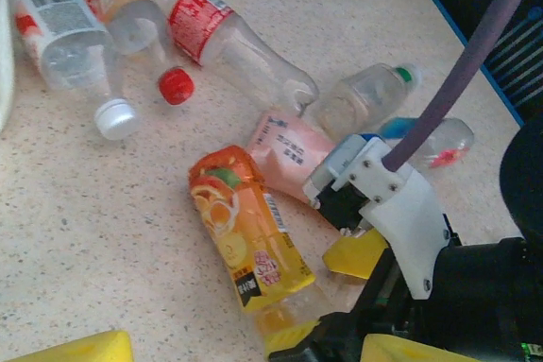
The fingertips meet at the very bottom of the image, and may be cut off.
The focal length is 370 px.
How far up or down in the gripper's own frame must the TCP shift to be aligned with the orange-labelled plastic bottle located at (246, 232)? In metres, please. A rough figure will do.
Down by 0.06 m.
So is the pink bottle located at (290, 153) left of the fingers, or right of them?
Right.
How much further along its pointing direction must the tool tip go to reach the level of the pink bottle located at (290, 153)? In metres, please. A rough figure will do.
Around 0.25 m.
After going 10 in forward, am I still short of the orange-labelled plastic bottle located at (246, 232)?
No.
